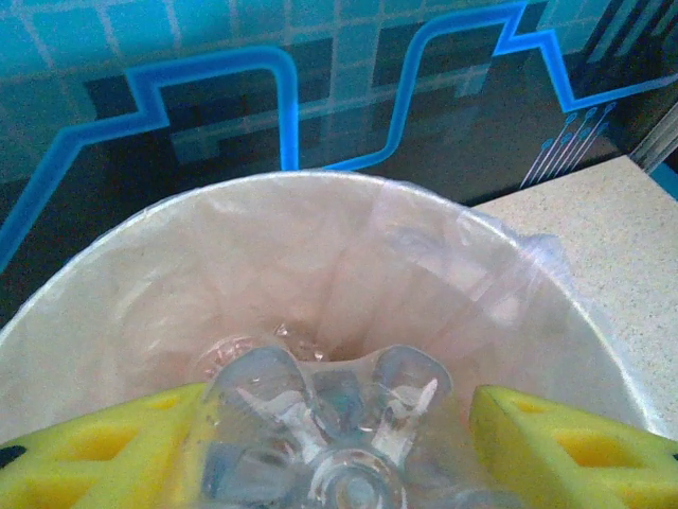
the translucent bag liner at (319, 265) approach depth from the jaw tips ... 17cm
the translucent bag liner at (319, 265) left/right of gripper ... Left
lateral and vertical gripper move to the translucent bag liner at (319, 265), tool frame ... 2cm to the left / 6cm down
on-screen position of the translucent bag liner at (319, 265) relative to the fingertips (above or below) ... Above
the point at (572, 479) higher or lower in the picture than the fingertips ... Lower
